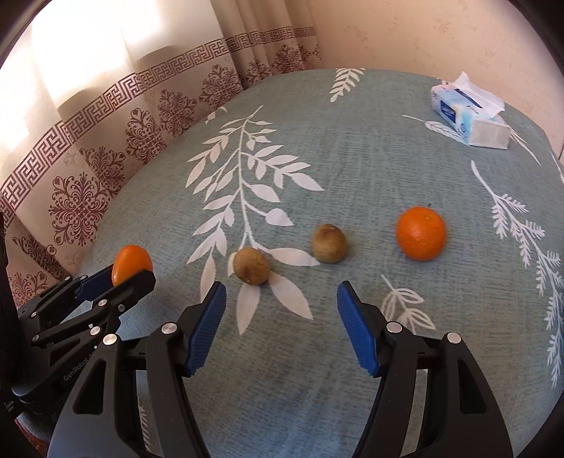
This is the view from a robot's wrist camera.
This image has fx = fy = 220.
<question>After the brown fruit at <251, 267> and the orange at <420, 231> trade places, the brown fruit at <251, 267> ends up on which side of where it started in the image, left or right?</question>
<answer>right</answer>
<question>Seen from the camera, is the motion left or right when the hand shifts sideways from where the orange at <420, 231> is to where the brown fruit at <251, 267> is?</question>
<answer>left</answer>
